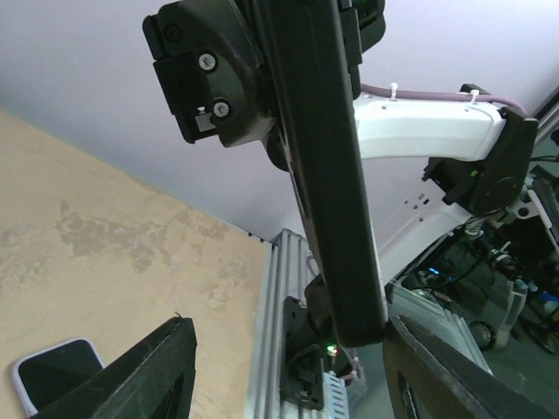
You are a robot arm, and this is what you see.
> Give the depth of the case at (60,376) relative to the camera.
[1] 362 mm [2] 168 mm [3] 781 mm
1
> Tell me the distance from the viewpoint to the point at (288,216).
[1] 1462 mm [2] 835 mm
2
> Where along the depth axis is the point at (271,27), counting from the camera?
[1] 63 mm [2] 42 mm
1
